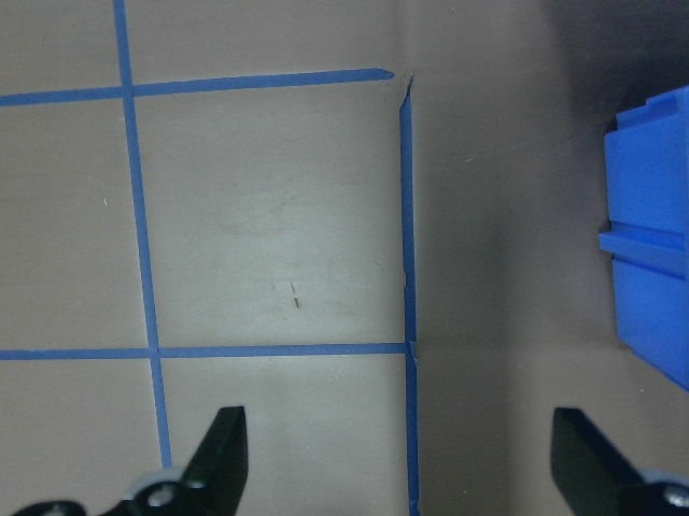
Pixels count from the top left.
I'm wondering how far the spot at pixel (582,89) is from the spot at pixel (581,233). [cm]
~11.8 cm

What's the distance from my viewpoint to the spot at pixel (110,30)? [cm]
~42.8 cm

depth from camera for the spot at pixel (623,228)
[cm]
~39.2 cm

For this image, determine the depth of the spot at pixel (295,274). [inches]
~17.6 in

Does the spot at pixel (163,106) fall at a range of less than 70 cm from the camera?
Yes

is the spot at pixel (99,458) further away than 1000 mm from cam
No

